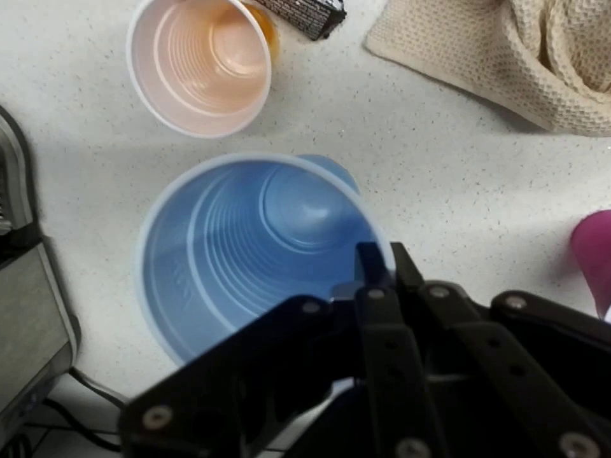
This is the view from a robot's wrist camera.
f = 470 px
Operator: Which one is less deep in the scene, the point at x=20, y=437 or the point at x=10, y=191? Format: JSON
Robot: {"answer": "point at x=10, y=191"}
Operator: What is the depth value of the point at x=247, y=228 (millimeters)? A rough figure will do. Format: JSON
Robot: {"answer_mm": 235}
Operator: What's the z-distance of the point at x=441, y=259 from the camera (millimeters)? A rough figure will do. Format: JSON
Robot: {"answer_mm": 461}
Operator: Work out how far the point at x=337, y=131 is from the camera's viewpoint. I need it in millimeters. A rough figure will do. Format: JSON
Robot: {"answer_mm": 414}
Operator: Based on this photo, what's the distance between the point at x=441, y=259 and the point at x=489, y=258 (millimeters)? A rough figure will do. Format: JSON
Robot: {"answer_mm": 44}
